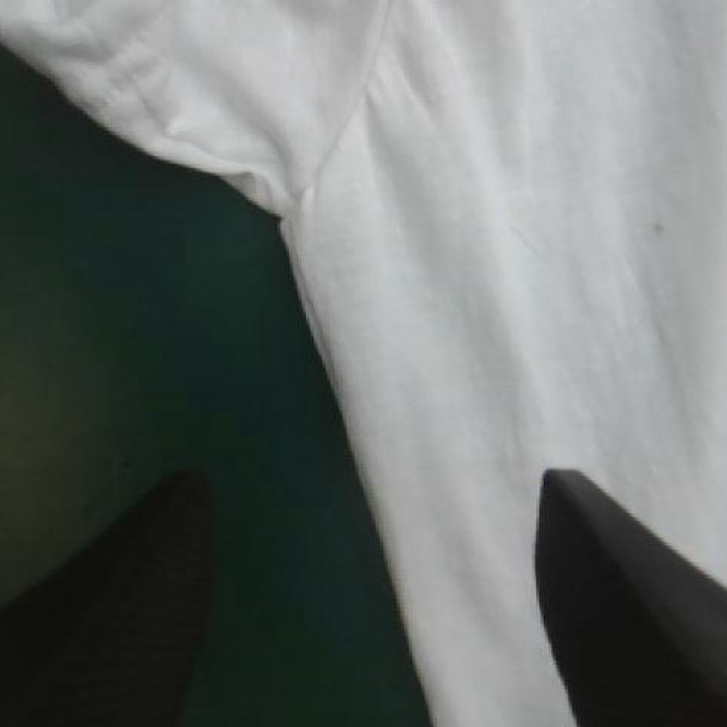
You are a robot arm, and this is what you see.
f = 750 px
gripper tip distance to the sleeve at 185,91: 11.0 cm
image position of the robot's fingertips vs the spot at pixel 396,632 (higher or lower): Higher
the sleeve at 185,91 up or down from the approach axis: Up
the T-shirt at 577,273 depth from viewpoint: 18.9 cm
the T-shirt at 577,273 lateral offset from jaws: 5.0 cm to the right
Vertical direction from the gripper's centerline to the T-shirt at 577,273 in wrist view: Up
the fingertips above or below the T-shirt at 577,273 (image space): Below
